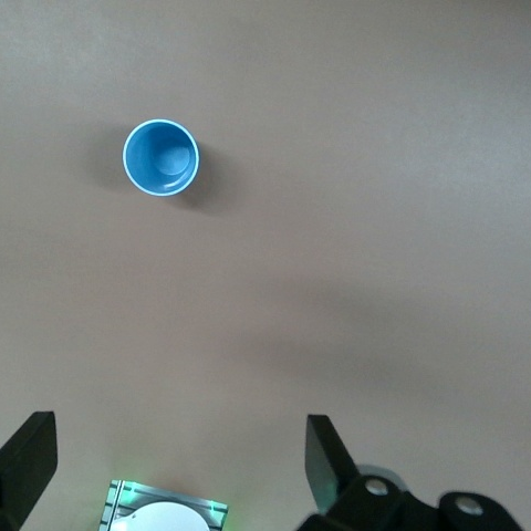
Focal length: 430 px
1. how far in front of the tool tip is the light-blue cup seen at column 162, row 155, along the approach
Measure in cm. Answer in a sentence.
Moving straight along its axis, the tool tip reaches the level of the light-blue cup seen at column 162, row 155 after 40.1 centimeters.
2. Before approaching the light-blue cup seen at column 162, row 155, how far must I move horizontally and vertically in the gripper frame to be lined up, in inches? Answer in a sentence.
In the gripper frame, pointing the fingers straight at the light-blue cup seen at column 162, row 155 calls for a shift of 2.0 inches to the left and 6.2 inches up.
